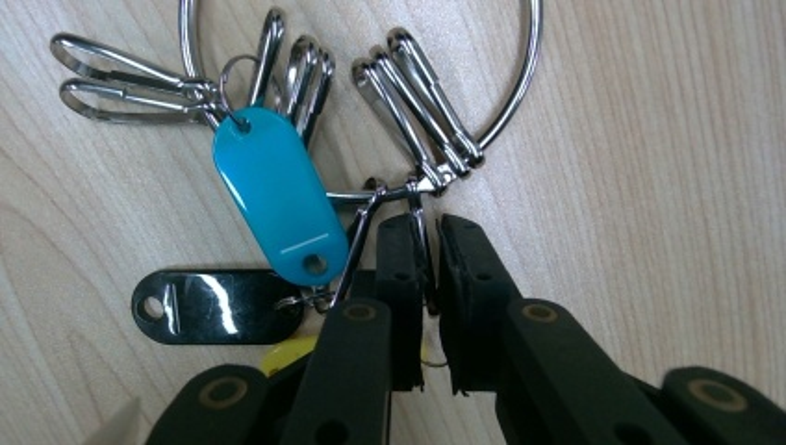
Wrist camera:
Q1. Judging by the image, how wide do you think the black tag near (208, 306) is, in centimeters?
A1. 2.1 centimeters

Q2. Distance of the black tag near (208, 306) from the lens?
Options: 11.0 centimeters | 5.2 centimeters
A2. 11.0 centimeters

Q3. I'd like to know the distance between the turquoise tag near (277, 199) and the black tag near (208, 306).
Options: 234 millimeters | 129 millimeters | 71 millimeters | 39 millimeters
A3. 39 millimeters

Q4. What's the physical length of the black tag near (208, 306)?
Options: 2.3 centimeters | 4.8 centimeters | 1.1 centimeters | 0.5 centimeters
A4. 4.8 centimeters

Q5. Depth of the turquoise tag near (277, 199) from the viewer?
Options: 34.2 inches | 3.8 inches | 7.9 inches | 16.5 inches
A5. 3.8 inches

